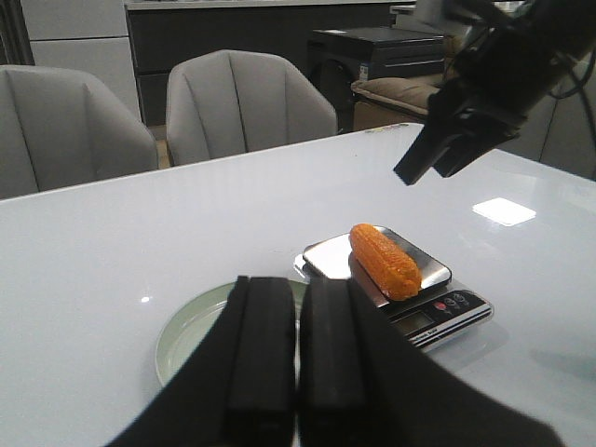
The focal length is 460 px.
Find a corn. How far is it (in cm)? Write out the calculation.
Location: (389, 267)
Endpoints: (370, 275), (399, 246)
Size in the image = √((399 − 370)² + (275 − 246)²) = 41 px
Real size ≈ 4.6 cm
Depth = focal length × real size ÷ size in the image = 460 × 4.6 ÷ 41 = 51.6 cm
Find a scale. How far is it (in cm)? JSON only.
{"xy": [445, 309], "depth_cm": 49.4}
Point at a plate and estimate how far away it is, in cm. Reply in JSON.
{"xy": [191, 323], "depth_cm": 48.3}
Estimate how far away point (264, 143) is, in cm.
132.7
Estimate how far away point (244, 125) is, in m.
1.309
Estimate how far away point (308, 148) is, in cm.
102.9
